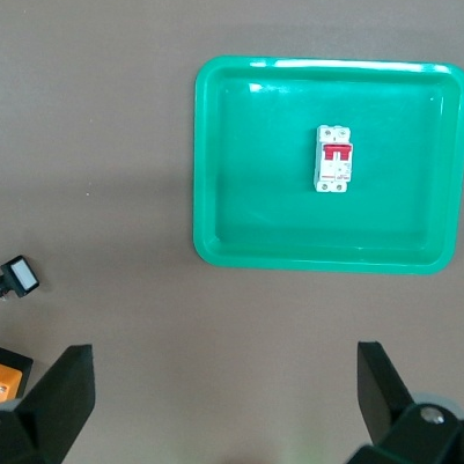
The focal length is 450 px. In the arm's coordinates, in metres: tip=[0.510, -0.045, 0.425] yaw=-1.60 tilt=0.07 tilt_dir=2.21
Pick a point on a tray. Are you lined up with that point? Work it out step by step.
Tray: pixel (260, 215)
Spot straight below the gripper: (261, 181)
Offset right in the image ≈ -0.002 m
Offset up in the image ≈ -0.046 m
Image right, in the arm's axes = (cos(yaw), sin(yaw)) = (cos(-1.60), sin(-1.60)) = (-0.029, -1.000)
Image up, in the arm's axes = (-sin(yaw), cos(yaw)) = (1.000, -0.029)
Move = offset right × image right + offset up × image up = -0.002 × (-0.029, -1.000) + (-0.046) × (1.000, -0.029) = (-0.046, 0.003) m
Target = tip + move = (0.510, -0.045) + (-0.046, 0.003) = (0.464, -0.042) m
Distance to move = √((-0.046)² + 0.003²) = 0.046 m
Lined up (within 0.02 m)? 0.046 ≥ 0.02, so no
